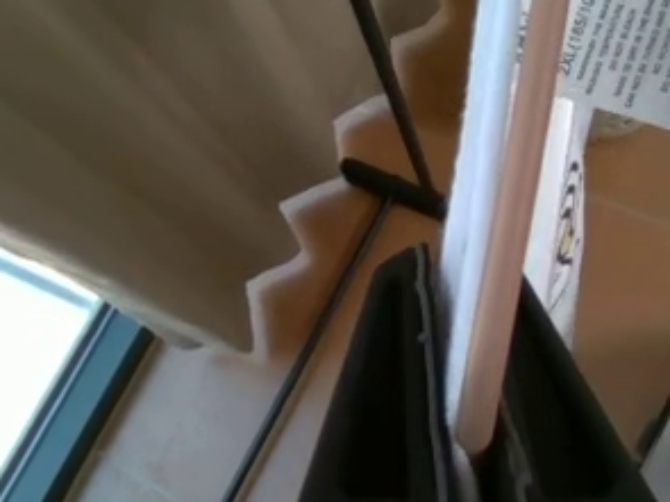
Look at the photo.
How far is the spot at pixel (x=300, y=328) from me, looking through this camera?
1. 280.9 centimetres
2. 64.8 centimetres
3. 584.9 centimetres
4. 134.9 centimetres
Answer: 4.
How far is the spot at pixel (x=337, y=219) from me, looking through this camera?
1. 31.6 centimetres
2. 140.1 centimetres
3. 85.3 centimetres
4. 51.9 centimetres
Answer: 2.
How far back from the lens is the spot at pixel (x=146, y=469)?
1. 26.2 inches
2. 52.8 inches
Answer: 2.
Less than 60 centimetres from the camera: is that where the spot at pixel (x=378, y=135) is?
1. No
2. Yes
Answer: 1.
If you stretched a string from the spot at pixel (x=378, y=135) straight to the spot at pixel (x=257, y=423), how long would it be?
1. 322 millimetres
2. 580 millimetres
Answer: 2.
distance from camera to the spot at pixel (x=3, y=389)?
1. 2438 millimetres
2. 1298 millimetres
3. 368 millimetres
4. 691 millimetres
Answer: 2.
